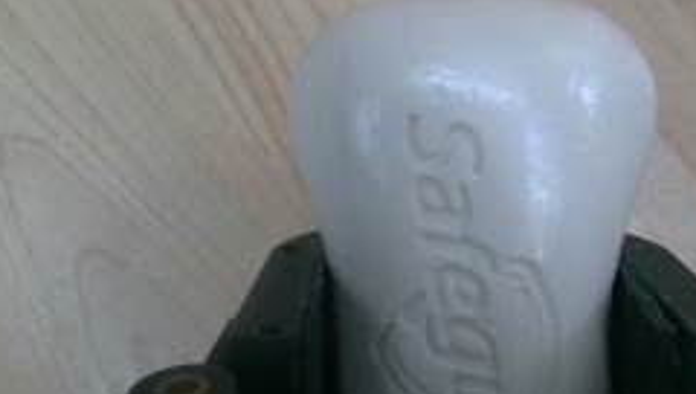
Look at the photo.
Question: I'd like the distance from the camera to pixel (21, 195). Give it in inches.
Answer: 5.5 in.

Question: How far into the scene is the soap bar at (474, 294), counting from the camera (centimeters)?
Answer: Around 6.7 cm.

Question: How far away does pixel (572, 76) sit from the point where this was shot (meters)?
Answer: Somewhere near 0.068 m.

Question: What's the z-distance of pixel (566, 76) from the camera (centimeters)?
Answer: Pixel (566, 76) sits about 6.7 cm away.

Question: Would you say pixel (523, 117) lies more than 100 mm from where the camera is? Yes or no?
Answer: no

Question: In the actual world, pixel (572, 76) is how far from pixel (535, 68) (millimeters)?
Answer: I'd say 4 mm.

